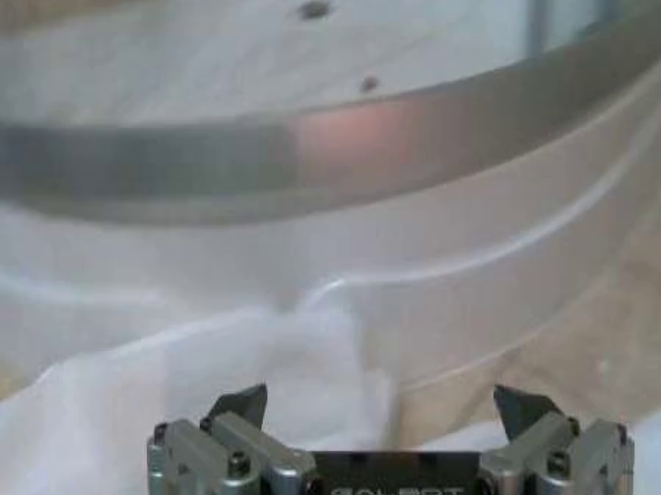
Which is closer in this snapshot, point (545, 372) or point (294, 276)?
point (294, 276)

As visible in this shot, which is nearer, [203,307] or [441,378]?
[203,307]

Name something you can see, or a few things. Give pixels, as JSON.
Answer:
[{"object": "towel", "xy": [102, 410]}]

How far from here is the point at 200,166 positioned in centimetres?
30.8

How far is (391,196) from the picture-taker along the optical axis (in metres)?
0.317

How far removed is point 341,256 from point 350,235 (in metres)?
0.012

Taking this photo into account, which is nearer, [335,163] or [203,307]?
[335,163]

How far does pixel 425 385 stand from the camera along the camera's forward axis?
37.3 cm

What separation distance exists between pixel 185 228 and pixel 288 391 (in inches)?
4.14

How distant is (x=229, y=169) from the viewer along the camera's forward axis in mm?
306

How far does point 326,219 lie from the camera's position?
0.317 m

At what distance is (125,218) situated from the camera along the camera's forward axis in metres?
0.326

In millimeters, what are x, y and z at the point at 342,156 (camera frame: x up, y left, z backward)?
(43, -8, -304)

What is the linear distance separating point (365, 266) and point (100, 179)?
0.179 metres

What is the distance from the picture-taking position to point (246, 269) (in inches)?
12.83

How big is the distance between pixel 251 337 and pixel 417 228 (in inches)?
4.96

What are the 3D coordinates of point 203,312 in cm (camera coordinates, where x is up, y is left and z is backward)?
(-3.3, 8.7, -33.6)

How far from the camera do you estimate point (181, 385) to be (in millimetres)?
336
